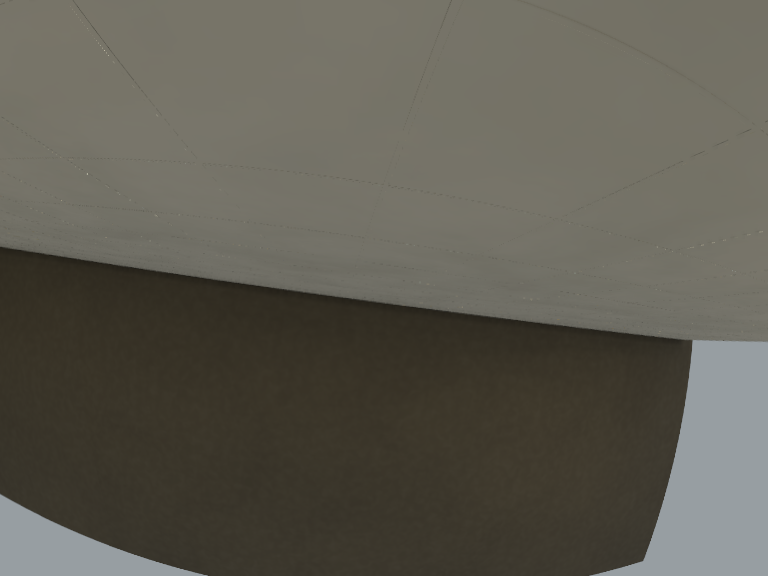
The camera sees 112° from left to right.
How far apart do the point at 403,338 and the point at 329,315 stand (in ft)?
1.27

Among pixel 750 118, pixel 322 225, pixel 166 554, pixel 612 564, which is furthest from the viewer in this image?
pixel 612 564

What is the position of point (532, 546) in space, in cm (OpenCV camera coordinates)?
(92.0, 160.1, 193.9)

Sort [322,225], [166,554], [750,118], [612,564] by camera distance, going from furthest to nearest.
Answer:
[612,564] > [166,554] > [322,225] > [750,118]

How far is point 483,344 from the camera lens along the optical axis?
199.4 cm

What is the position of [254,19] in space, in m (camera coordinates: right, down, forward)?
(-0.050, -0.103, 0.120)

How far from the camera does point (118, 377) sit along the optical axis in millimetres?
1747

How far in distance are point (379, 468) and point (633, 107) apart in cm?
202.0

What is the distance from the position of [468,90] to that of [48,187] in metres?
0.51

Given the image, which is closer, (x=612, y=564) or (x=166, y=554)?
(x=166, y=554)

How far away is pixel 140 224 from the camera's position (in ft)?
1.86

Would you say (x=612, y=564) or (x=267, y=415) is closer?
(x=267, y=415)

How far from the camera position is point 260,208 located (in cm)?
40.7

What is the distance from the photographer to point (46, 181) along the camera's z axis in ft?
1.10

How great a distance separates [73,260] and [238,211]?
2.09m

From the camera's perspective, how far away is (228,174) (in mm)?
304

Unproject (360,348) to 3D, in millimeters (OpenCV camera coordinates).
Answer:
(-116, 299, 1918)

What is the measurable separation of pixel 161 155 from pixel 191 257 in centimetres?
79.3

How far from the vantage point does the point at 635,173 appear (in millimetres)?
197

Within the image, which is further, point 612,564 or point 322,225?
point 612,564

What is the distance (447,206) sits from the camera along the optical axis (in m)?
0.33

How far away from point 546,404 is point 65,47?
2.31 metres

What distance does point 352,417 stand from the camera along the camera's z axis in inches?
74.25
